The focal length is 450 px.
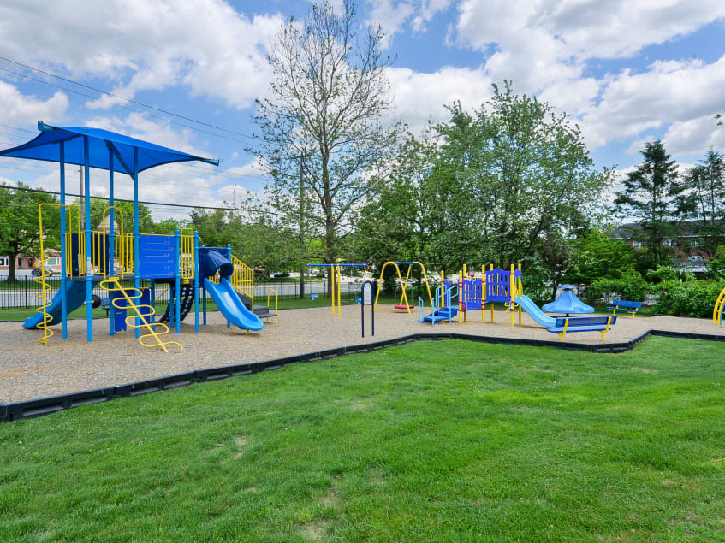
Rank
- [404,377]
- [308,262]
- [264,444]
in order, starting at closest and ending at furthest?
[264,444] → [404,377] → [308,262]

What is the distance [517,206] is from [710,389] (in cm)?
1633

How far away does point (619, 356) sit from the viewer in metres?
8.55

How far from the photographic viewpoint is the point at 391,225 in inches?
931

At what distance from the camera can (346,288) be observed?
42.2 meters

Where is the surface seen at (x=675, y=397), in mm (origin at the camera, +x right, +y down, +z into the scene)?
(3694, 1482, 5184)

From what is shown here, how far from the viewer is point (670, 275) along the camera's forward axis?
18.2 metres

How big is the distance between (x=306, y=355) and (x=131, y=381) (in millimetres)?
2935

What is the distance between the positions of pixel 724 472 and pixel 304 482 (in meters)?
2.99

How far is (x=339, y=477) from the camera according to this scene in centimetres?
333

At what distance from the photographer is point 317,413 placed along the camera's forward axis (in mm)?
4828

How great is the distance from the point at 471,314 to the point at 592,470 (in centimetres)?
1397

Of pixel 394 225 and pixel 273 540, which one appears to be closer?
pixel 273 540

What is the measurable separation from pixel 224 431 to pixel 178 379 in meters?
2.44

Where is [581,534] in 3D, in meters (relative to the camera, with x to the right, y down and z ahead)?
(1.23, 1.47, 2.47)

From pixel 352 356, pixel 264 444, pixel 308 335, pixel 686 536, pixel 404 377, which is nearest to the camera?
pixel 686 536

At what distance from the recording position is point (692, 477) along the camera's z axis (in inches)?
121

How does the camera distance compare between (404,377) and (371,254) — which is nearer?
(404,377)

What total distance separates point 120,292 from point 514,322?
1137 centimetres

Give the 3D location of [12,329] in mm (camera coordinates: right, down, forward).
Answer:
(-8966, 1490, 11556)

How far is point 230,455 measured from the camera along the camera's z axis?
3.81 m

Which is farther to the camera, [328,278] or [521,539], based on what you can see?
[328,278]

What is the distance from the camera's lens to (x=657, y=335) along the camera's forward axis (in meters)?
11.5
